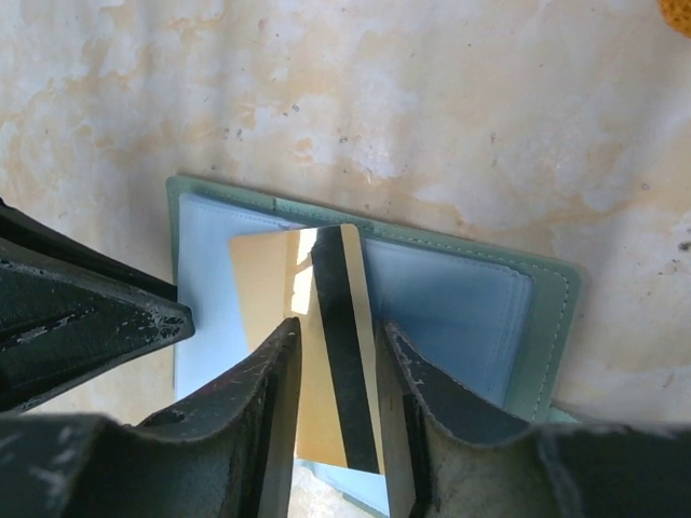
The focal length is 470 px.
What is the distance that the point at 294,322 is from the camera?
137mm

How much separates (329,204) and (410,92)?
4.5cm

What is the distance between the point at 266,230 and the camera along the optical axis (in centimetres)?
16.9

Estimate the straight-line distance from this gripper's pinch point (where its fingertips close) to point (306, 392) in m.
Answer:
0.034

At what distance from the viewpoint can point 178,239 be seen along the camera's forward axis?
0.676 feet

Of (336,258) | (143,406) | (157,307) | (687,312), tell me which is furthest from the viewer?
(143,406)

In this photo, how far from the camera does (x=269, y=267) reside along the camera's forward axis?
0.167 metres

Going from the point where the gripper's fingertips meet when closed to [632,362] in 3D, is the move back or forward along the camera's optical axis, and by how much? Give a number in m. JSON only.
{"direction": "back", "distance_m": 0.031}

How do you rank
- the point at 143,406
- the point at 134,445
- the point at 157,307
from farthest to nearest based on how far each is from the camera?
the point at 143,406
the point at 157,307
the point at 134,445

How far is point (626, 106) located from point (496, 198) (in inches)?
1.47

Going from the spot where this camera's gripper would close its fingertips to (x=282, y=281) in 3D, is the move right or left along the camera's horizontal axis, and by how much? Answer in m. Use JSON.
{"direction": "left", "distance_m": 0.020}

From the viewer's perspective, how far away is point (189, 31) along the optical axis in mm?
181

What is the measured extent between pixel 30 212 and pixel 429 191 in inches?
9.94

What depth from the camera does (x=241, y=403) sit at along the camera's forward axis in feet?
0.264

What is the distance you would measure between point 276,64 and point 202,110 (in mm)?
41

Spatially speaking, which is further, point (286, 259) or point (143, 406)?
point (143, 406)

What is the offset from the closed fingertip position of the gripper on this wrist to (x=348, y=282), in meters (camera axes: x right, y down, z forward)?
(0.003, -0.014, 0.004)

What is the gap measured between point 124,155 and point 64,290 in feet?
0.276

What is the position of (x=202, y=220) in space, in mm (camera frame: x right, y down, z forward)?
(-56, -15, 184)

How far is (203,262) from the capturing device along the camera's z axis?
0.187m

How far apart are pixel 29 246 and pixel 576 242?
7.29 inches

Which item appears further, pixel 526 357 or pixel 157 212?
pixel 157 212

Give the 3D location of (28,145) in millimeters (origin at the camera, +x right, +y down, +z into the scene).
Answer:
(-179, -64, 264)

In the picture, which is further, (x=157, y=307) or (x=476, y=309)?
(x=157, y=307)

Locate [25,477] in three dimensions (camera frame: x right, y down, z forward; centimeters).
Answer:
(-2.1, 1.5, 3.1)

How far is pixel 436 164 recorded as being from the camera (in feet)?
0.448

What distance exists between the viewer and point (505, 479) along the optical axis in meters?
0.038
